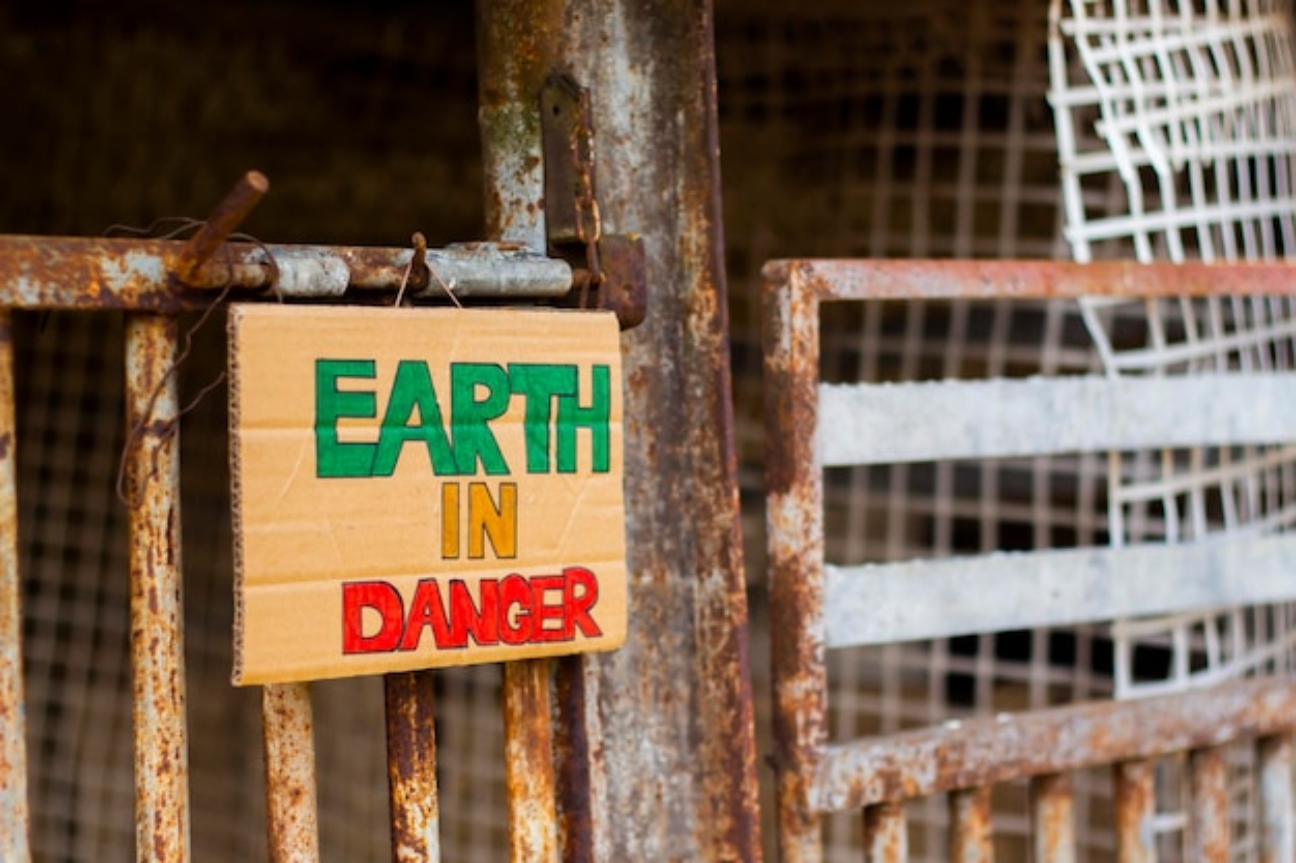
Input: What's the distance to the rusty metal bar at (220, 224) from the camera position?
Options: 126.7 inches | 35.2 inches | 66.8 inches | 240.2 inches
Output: 66.8 inches
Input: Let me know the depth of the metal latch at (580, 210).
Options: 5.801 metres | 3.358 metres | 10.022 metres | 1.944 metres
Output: 1.944 metres
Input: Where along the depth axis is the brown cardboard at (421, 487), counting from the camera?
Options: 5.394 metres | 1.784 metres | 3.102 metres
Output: 1.784 metres
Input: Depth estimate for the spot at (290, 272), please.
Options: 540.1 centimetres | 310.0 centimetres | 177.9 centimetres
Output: 177.9 centimetres
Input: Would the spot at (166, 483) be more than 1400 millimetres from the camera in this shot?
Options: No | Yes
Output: Yes
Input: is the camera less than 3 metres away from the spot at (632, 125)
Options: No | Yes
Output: Yes
